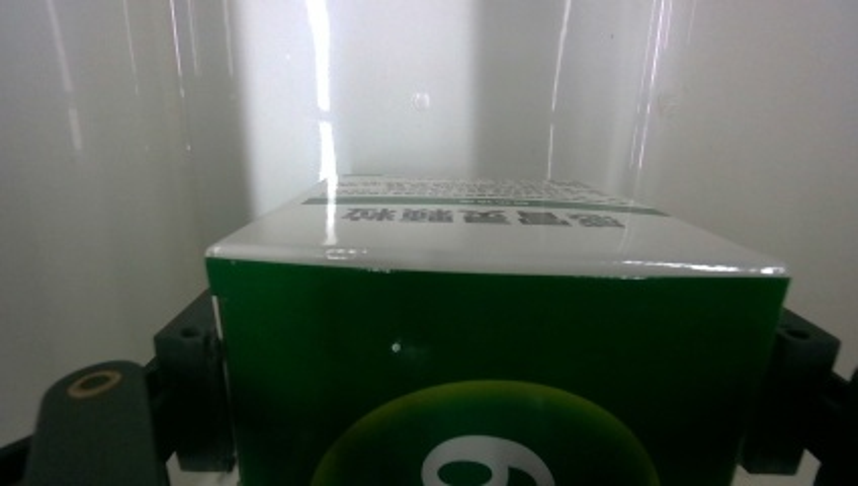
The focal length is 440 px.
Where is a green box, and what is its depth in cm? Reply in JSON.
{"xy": [504, 331], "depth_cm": 5.3}
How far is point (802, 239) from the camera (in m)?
0.163
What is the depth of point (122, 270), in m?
0.158
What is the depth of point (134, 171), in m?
0.148
